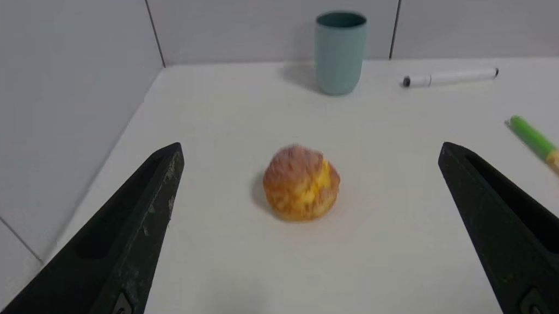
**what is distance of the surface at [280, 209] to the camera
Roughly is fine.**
The distance from the camera to the surface at [280, 209] is 35 centimeters.

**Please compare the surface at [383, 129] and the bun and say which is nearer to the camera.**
From the camera's viewpoint, the closer of the surface at [383, 129] and the bun is the bun.

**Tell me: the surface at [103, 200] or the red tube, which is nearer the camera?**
The camera can't see the red tube from here.

